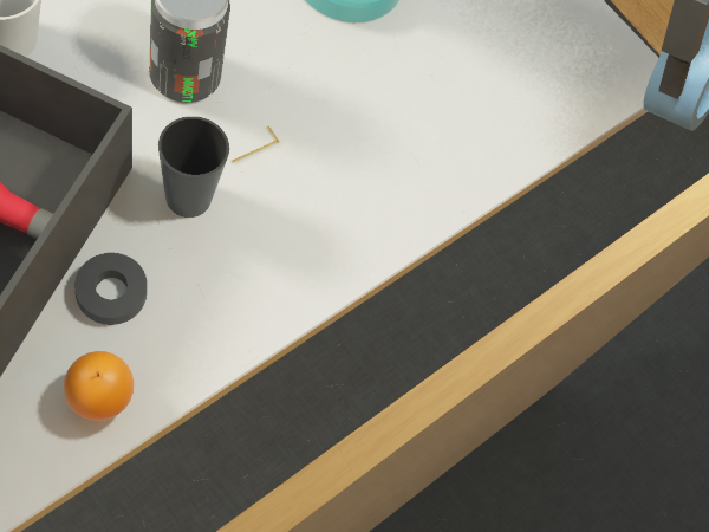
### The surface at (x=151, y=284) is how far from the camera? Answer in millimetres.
1062 mm.

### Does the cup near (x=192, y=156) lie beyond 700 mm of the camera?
Yes.

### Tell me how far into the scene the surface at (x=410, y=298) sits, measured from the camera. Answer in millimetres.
1992 mm.

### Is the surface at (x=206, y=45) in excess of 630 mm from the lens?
Yes.

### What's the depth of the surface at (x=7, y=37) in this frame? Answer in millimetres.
1089 mm.

